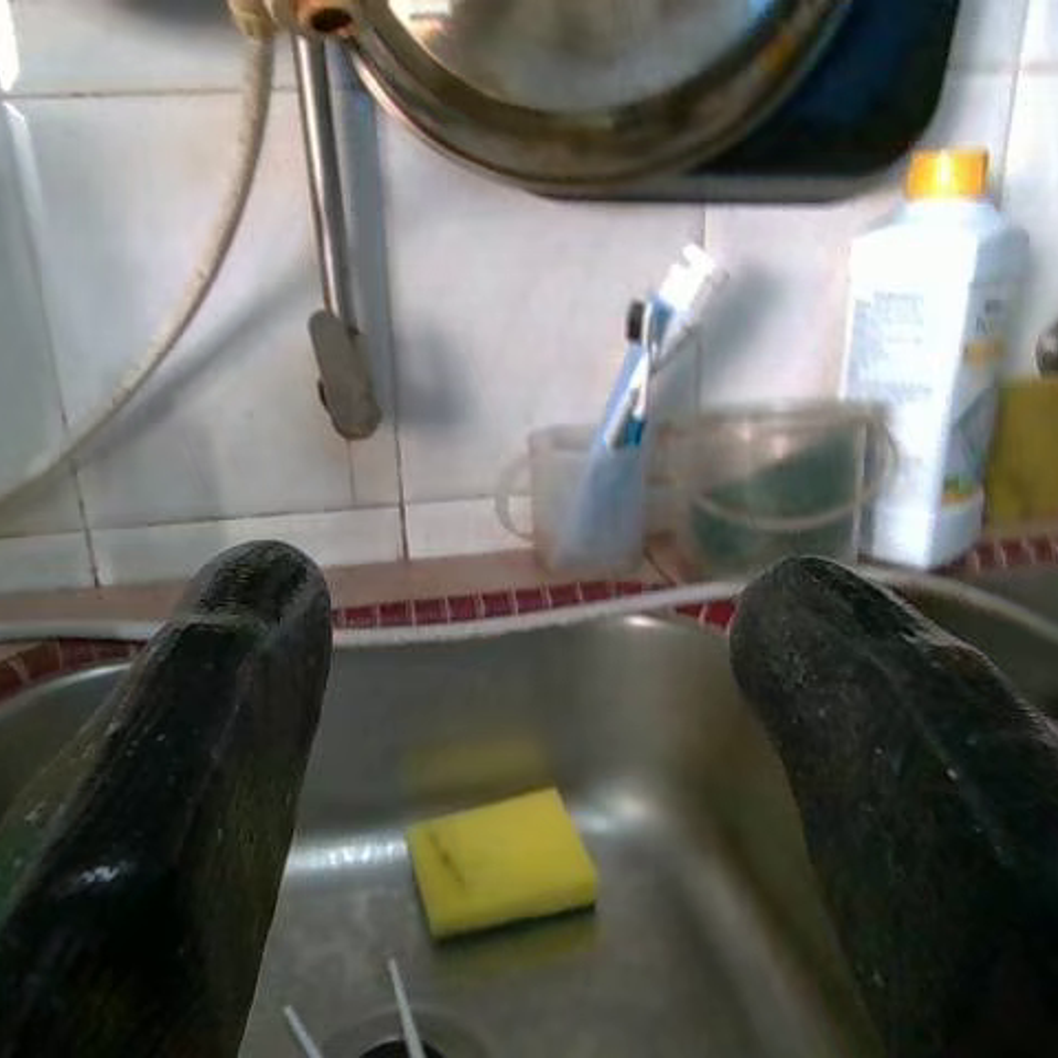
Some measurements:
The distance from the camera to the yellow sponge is 49.5 cm.
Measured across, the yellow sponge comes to 9.5 cm.
